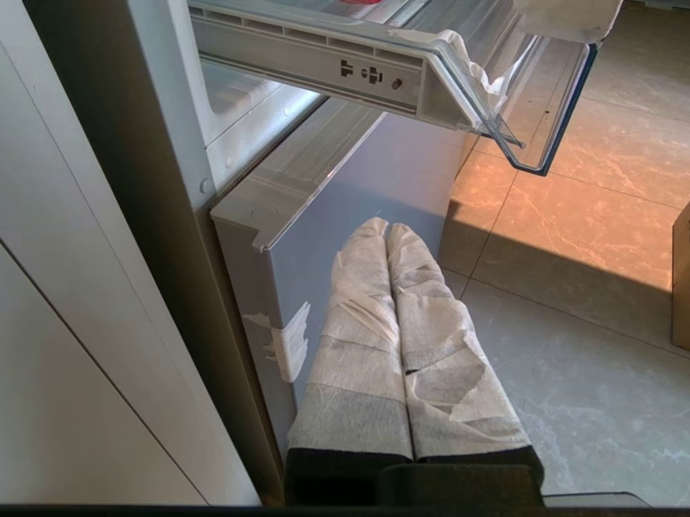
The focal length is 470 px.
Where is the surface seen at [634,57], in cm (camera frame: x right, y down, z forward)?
(137.8, -95.9, 225.2)

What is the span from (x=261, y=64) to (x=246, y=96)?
0.04 metres

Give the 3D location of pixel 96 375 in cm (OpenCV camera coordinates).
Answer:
(-17.9, 8.4, 33.4)

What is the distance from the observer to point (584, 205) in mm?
1549

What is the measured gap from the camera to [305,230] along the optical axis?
36.1 cm

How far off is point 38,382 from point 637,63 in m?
2.66

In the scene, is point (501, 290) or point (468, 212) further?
point (468, 212)

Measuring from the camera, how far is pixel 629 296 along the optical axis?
4.264 ft

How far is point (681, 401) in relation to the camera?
1093 millimetres

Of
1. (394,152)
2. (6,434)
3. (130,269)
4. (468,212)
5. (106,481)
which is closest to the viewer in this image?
(6,434)

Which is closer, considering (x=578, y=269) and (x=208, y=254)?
(x=208, y=254)

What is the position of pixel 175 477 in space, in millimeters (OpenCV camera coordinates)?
(-182, 234, 495)

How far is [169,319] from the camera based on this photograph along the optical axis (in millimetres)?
394

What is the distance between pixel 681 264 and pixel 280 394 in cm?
128.0

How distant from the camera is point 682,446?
1.02m

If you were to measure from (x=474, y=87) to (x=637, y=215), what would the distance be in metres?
1.52

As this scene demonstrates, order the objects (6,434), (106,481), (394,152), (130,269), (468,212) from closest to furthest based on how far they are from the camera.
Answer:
1. (6,434)
2. (130,269)
3. (106,481)
4. (394,152)
5. (468,212)

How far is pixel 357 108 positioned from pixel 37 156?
0.919 ft

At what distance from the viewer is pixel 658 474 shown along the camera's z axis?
982 mm

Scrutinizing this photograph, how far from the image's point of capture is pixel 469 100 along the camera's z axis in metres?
0.27

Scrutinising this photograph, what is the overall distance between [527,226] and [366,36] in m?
1.33

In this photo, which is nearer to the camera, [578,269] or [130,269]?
[130,269]

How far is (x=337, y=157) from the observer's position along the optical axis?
0.39 m
